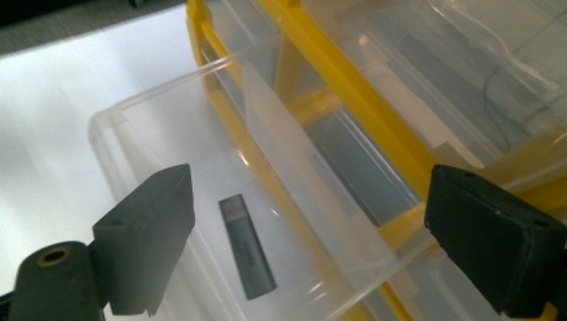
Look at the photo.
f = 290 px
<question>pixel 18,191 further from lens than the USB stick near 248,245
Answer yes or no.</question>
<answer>Yes.</answer>
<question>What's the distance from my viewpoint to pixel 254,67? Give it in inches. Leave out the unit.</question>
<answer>6.3</answer>
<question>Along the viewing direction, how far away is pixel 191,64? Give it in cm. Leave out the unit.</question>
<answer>38.9</answer>
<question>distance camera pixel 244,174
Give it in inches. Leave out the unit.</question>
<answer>12.8</answer>
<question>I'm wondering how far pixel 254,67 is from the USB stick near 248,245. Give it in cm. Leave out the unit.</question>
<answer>10.4</answer>
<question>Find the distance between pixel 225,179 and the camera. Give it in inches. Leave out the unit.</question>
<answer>12.7</answer>
